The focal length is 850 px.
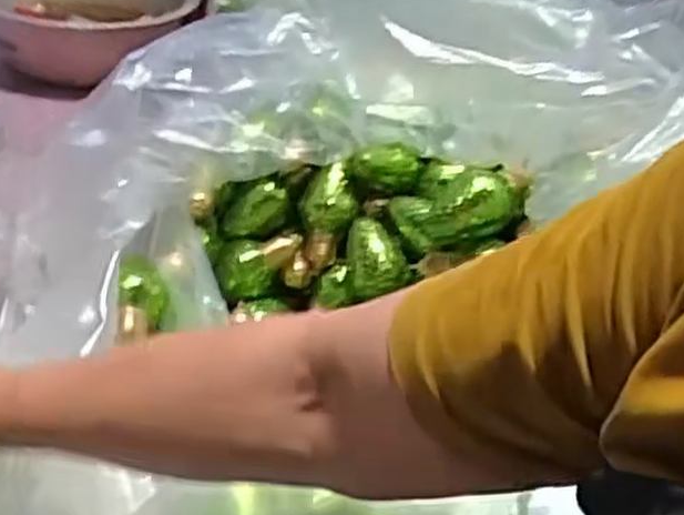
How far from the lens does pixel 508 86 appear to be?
57.9 cm

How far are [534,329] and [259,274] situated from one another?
0.460 meters

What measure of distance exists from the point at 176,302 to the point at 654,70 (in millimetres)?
365

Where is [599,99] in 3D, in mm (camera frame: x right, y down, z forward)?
(170, -105, 568)

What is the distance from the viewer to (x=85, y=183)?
0.638m

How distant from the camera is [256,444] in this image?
0.365 metres

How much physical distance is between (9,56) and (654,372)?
3.238 feet

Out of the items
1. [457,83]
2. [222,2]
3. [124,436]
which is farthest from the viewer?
[222,2]

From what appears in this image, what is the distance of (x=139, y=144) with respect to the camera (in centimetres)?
63.9

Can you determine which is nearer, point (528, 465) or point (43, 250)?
point (528, 465)

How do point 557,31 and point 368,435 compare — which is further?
point 557,31

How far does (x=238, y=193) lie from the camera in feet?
2.386

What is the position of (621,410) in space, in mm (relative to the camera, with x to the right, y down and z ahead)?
(71, 39, 221)

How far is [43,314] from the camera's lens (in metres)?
0.587

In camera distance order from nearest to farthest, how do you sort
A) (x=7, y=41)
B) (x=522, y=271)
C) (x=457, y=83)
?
1. (x=522, y=271)
2. (x=457, y=83)
3. (x=7, y=41)

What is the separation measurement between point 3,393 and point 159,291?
0.757ft

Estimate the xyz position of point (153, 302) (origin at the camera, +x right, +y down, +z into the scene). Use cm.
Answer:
(-13.9, 3.3, 61.6)

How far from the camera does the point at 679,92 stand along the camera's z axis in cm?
51.8

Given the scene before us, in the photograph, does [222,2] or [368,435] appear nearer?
[368,435]

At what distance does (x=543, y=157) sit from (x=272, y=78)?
0.215m

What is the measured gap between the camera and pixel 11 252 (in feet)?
2.188

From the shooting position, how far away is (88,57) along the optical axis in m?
1.005

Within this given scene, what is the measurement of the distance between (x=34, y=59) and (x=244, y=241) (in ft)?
1.575
